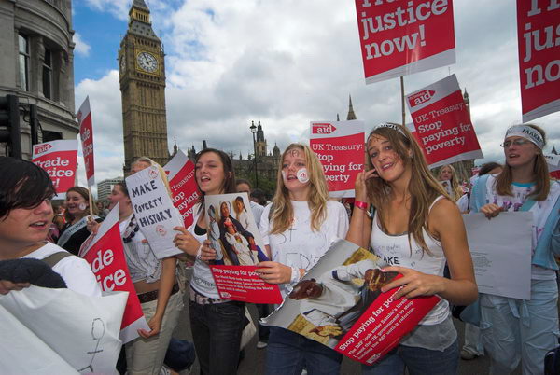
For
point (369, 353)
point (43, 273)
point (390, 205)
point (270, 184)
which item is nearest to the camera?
point (43, 273)

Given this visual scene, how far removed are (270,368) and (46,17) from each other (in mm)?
19383

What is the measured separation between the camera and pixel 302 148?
2.53m

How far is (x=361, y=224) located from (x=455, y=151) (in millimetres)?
2732

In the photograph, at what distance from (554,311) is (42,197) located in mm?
3349

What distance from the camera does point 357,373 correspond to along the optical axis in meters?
3.61

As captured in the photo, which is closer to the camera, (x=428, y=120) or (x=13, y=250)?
(x=13, y=250)

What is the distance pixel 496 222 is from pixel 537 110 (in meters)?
0.94

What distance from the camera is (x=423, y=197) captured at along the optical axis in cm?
189

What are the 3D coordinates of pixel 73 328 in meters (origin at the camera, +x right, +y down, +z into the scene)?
(-0.65, 0.45, 1.04)

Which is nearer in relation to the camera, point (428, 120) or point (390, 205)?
point (390, 205)

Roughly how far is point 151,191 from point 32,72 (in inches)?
690

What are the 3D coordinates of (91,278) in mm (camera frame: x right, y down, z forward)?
(-733, 353, 1277)

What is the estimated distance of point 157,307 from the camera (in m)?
2.46

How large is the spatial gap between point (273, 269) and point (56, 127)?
18.4 meters

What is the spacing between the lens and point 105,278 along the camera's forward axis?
6.72 feet

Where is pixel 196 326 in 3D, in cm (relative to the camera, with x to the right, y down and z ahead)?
(-65, 108, 255)

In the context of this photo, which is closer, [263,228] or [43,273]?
[43,273]

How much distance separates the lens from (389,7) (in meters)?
3.67

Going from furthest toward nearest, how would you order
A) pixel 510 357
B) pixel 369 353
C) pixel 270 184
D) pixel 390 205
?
pixel 270 184 > pixel 510 357 > pixel 390 205 > pixel 369 353

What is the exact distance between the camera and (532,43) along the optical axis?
265 cm

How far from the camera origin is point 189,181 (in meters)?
4.52

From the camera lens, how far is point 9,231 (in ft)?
4.35
